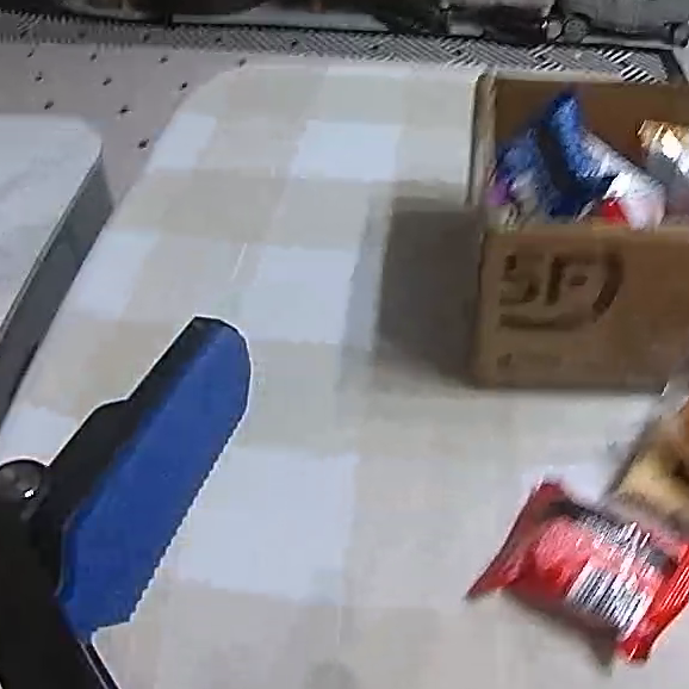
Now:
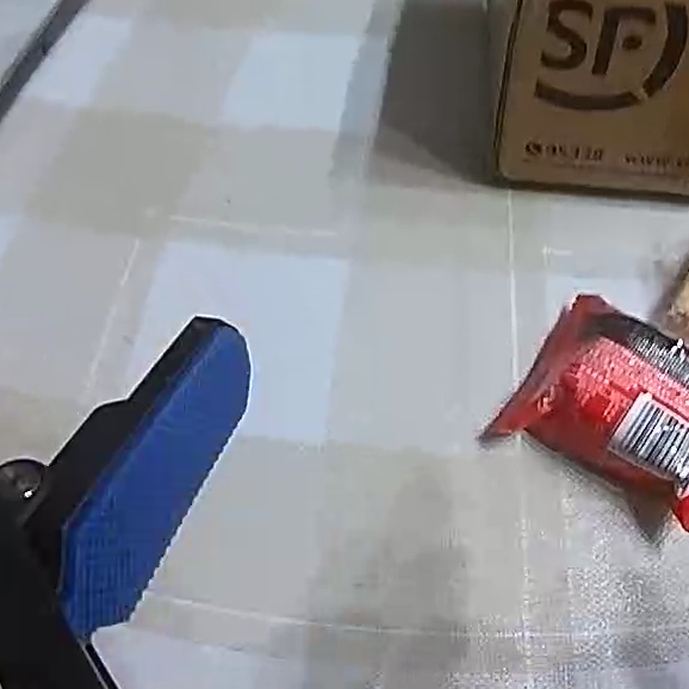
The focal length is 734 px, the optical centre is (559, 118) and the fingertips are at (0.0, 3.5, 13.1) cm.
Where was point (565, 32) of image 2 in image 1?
[520, 277]
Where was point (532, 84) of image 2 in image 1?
[497, 316]
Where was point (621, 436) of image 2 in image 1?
[573, 595]
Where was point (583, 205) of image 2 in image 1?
[548, 400]
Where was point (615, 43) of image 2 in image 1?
[563, 282]
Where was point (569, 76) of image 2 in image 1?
[527, 308]
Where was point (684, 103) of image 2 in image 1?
[628, 319]
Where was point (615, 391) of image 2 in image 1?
[567, 562]
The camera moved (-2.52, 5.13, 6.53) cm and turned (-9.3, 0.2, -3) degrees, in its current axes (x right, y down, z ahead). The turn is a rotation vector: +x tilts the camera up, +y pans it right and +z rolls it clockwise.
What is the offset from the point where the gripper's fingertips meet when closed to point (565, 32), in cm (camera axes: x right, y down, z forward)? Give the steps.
Same point in image 1: (520, 277)
Lens distortion: small
Corrected for the turn = (520, 277) rotated by (9.3, -0.2, 3) degrees = (513, 153)
Parallax in y = 153 - 32 = 121 px
Pixels from centre = 153 - 118 = 35 px
Depth = (focal length · move down - pixels from centre · move ahead) / parallax = (734 · 5.13 - 35 · 6.53) / 121 = (3765.42 - 228.55) / 121 = 3536.87 / 121 = 29.2 cm
Right of the camera = (x - centre x) · depth / focal length = (565 - 559) · 29.2 / 734 = 0.2 cm
Down from the camera = (y - centre y) · depth / focal length = (32 - 118) · 29.2 / 734 = -3.4 cm
From the fingertips = (right, down, depth) - fingertips = (0.2, -3.4, 29.2) - (0.0, 3.5, 13.1) = (0.2, -6.9, 16.1) cm
Between the fingers? no
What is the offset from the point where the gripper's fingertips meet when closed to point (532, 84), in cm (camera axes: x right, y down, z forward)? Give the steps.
Same point in image 1: (497, 316)
Lens distortion: small
Corrected for the turn = (497, 316) rotated by (9.3, -0.2, 3) degrees = (489, 189)
Parallax in y = 189 - 84 = 105 px
Pixels from centre = 189 - 118 = 71 px
Depth = (focal length · move down - pixels from centre · move ahead) / parallax = (734 · 5.13 - 71 · 6.53) / 105 = (3765.42 - 463.63) / 105 = 3301.79 / 105 = 31.4 cm
Right of the camera = (x - centre x) · depth / focal length = (532 - 559) · 31.4 / 734 = -1.2 cm
Down from the camera = (y - centre y) · depth / focal length = (84 - 118) · 31.4 / 734 = -1.5 cm
From the fingertips = (right, down, depth) - fingertips = (-1.2, -1.5, 31.4) - (0.0, 3.5, 13.1) = (-1.2, -5.0, 18.3) cm
Between the fingers? no
